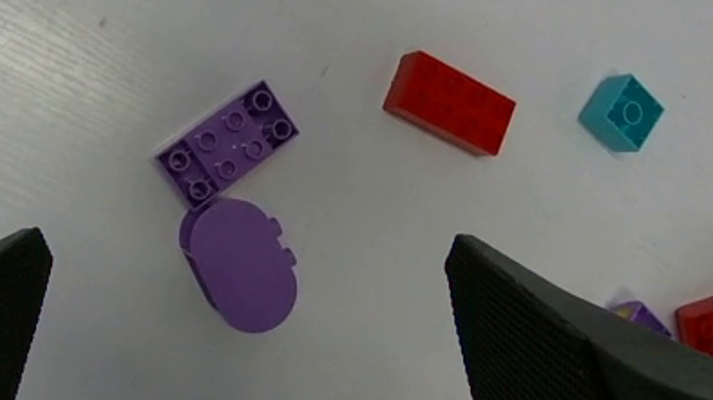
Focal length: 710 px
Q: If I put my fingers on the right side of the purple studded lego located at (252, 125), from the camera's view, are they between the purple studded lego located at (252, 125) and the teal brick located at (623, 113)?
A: yes
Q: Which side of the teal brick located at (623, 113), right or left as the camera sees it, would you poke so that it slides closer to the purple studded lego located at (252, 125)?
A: right
